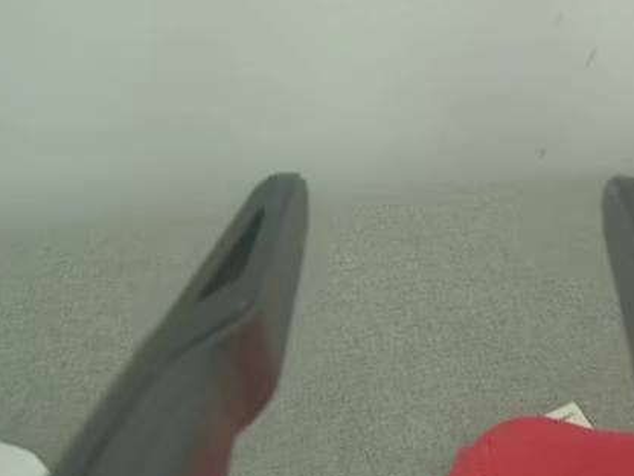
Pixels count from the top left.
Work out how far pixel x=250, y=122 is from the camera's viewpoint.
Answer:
Estimated at 562mm.
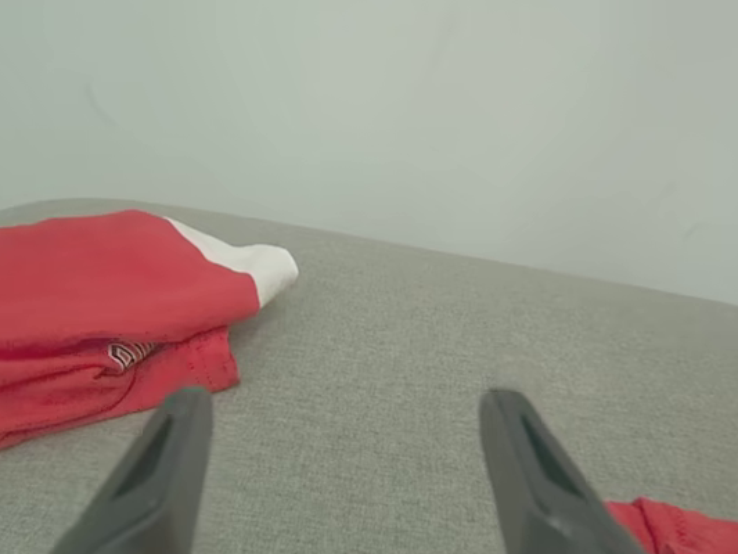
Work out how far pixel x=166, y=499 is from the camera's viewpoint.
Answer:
Estimated at 83mm.
